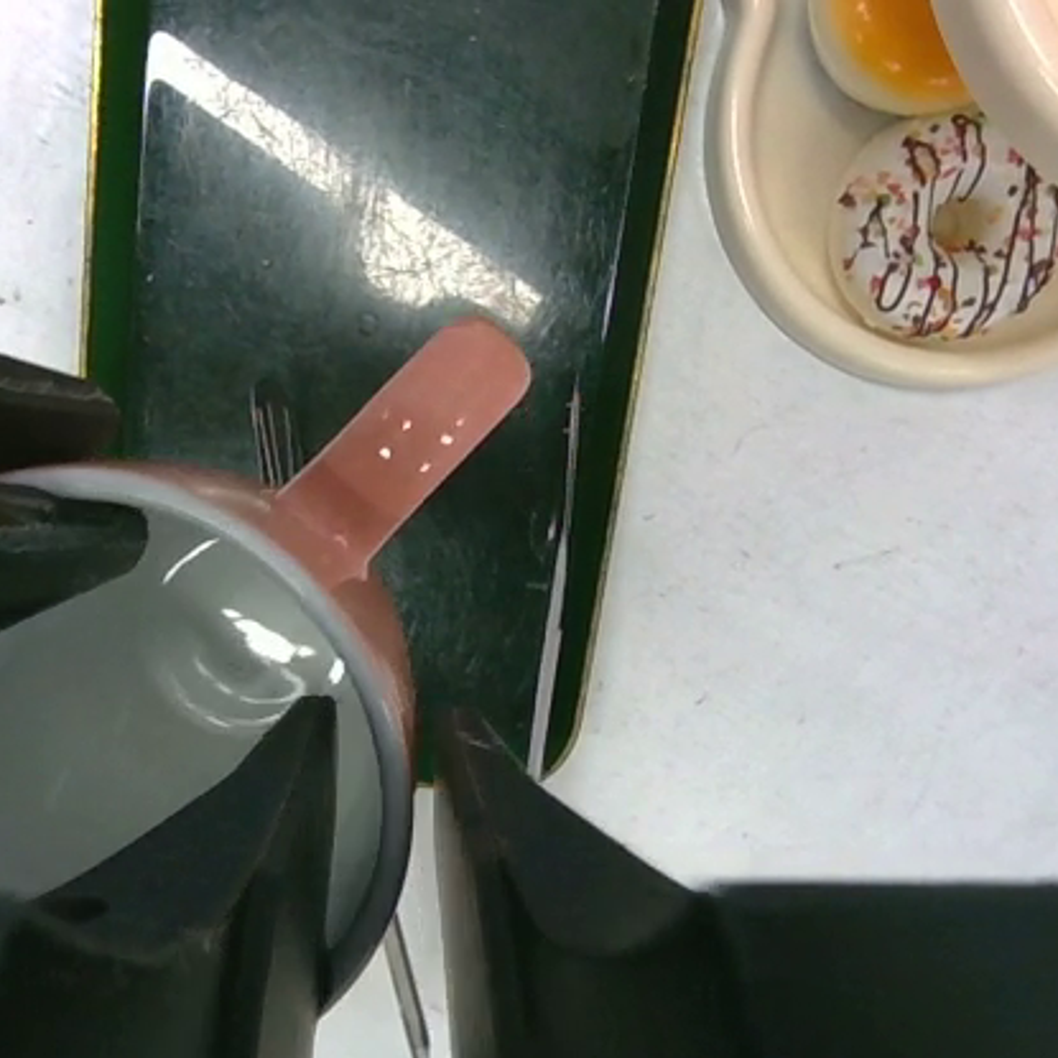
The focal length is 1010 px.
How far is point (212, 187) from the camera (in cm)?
33.4
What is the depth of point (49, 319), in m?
0.35
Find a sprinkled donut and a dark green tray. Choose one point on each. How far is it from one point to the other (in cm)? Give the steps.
Sprinkled donut: pixel (952, 235), depth ≈ 30.7 cm
Dark green tray: pixel (335, 177), depth ≈ 33.2 cm
Offset across the image ≈ 19.4 cm
Depth offset = 33.2 - 30.7 = 2.5 cm
Distance = sqrt(offset across the image^2 + depth offset^2) = sqrt(19.4^2 + 2.5^2) = 19.6 cm
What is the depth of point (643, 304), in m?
0.33
